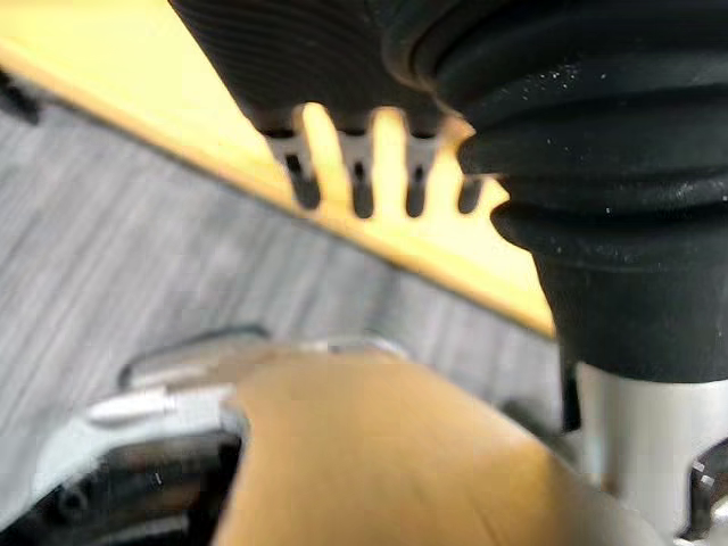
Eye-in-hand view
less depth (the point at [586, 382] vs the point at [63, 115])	The point at [586, 382].
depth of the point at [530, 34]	0.049 metres.
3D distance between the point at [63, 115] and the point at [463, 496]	0.651 metres.
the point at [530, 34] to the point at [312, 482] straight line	0.082 metres.
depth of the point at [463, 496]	0.066 metres.
